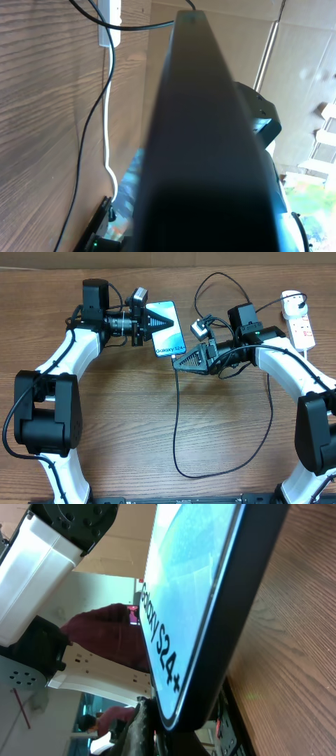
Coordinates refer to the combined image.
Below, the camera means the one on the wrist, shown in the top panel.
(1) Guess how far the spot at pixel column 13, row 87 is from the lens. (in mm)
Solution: ~251 mm
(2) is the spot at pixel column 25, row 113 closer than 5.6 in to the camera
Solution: no
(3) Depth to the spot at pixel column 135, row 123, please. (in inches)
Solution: ~33.2 in
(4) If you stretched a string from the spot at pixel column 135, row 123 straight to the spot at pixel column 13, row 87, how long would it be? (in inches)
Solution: ~23.4 in
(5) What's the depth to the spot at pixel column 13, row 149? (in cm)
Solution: ~26.8 cm
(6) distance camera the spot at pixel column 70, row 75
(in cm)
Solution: ~36.1 cm
